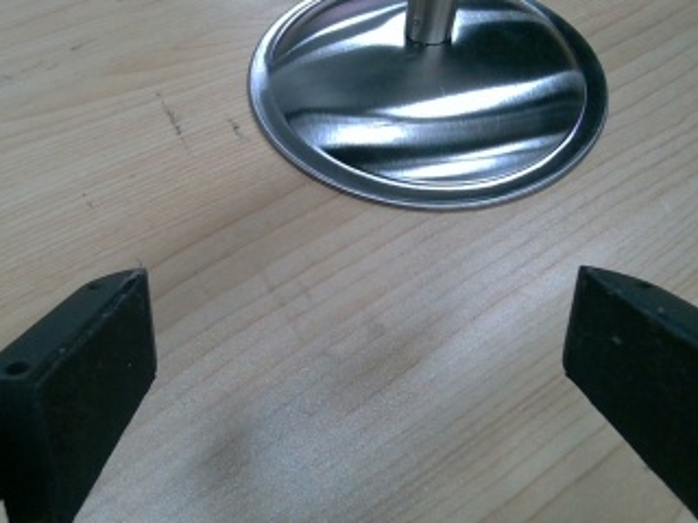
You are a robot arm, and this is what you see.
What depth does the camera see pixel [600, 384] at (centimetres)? It's 8.8 centimetres away.
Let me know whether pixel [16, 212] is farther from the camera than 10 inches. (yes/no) no
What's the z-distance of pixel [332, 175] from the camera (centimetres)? Looks like 17.6 centimetres.
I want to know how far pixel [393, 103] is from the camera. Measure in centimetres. It's about 18.9 centimetres away.
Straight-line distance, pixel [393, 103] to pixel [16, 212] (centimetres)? About 15.1 centimetres apart.
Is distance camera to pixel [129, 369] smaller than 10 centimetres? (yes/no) yes
